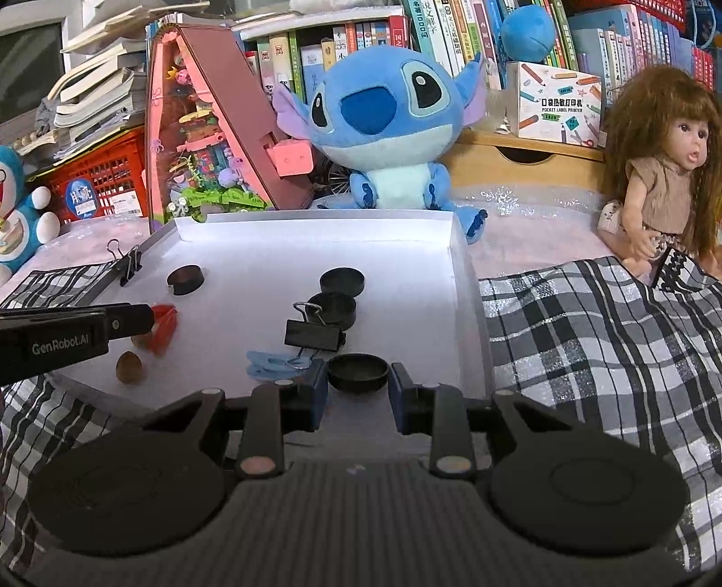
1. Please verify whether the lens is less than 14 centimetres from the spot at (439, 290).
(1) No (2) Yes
(1) No
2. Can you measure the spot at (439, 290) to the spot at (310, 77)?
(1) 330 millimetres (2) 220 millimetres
(1) 330 millimetres
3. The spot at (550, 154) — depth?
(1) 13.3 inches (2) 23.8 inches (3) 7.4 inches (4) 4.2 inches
(1) 13.3 inches
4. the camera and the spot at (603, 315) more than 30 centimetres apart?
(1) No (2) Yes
(1) No
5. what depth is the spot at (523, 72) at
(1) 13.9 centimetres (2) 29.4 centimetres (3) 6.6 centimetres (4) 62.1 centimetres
(2) 29.4 centimetres
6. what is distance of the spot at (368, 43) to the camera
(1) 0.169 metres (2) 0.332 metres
(2) 0.332 metres
